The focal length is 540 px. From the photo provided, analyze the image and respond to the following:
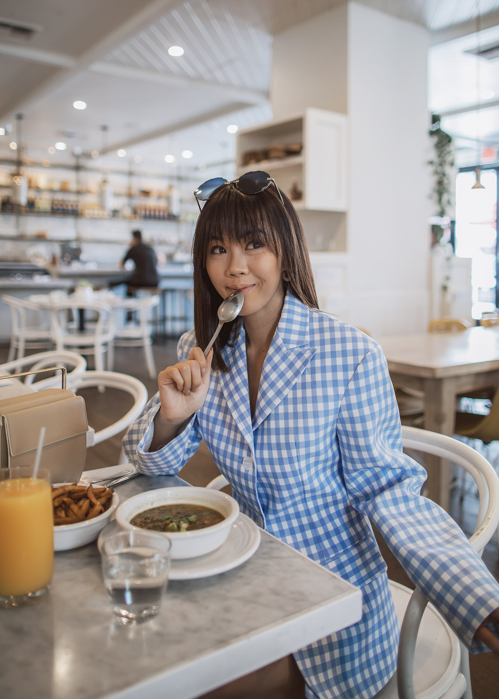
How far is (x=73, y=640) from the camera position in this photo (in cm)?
58

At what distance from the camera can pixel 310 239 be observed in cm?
483

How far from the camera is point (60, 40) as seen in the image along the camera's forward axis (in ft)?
17.8

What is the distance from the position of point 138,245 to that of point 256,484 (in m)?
7.16

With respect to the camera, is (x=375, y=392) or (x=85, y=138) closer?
(x=375, y=392)

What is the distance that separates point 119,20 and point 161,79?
1.32 metres

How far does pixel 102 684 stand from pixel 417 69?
5.53 metres

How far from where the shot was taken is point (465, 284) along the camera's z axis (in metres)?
5.49

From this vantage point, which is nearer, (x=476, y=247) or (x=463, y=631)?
(x=463, y=631)

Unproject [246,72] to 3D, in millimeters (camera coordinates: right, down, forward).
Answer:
(-31, -3198, 6180)

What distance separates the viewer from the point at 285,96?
5.01 m

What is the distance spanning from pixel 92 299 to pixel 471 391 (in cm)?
399

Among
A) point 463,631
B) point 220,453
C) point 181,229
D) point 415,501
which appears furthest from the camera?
point 181,229

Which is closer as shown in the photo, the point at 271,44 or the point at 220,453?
the point at 220,453

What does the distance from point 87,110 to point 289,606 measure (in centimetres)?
856

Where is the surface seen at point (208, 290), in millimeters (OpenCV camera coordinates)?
(-95, -137, 1242)

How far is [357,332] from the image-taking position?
3.48 ft

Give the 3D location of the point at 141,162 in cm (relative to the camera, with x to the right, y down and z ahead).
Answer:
(-230, -396, 1135)

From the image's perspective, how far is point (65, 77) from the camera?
6257mm

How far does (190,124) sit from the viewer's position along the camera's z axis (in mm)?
8403

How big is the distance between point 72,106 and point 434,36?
506 cm

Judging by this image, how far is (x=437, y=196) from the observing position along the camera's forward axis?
5.18 meters

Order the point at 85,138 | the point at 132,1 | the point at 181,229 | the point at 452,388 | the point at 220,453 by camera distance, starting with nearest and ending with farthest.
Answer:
the point at 220,453
the point at 452,388
the point at 132,1
the point at 85,138
the point at 181,229
